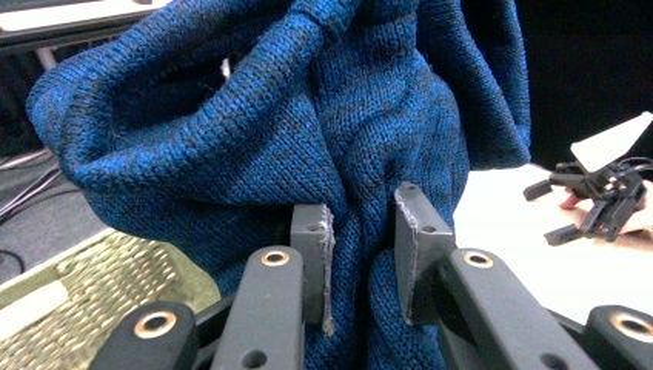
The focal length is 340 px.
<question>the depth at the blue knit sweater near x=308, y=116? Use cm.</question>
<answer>Somewhere near 8.6 cm.</answer>
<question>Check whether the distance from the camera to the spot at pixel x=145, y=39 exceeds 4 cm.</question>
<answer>Yes</answer>
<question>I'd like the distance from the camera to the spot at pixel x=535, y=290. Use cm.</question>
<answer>Approximately 40.4 cm.</answer>
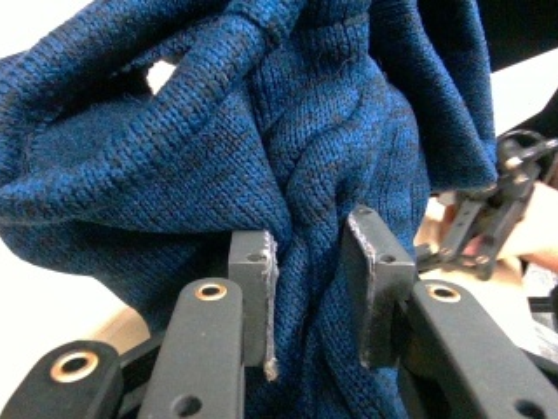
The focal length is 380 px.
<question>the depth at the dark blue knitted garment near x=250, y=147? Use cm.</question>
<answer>Somewhere near 8.7 cm.</answer>
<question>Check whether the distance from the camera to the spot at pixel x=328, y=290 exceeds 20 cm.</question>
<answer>No</answer>
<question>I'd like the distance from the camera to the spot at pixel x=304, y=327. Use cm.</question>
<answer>Approximately 9.5 cm.</answer>
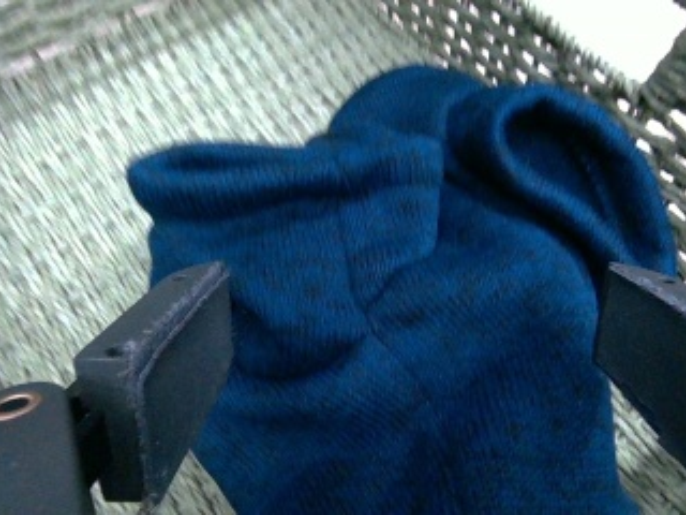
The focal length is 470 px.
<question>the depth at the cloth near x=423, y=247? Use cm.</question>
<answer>Somewhere near 14.1 cm.</answer>
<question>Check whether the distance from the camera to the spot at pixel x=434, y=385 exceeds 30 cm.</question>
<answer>No</answer>
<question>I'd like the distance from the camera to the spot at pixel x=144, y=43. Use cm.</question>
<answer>Approximately 26.8 cm.</answer>
